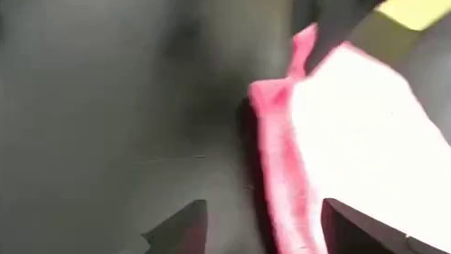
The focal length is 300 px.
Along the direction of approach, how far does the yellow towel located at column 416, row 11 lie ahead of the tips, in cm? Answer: About 23.7 centimeters, forward only.
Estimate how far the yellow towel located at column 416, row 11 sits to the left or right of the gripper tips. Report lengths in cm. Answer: I'd say 17.4 centimeters to the right.
